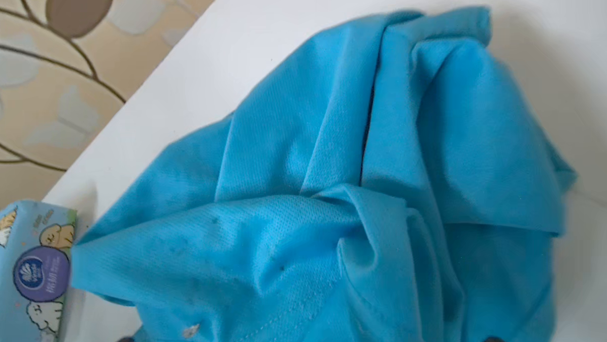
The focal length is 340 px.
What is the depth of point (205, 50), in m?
0.383
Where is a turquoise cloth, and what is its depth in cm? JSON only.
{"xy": [323, 245], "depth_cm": 15.9}
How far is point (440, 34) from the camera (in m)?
0.185
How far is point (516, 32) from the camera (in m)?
0.218
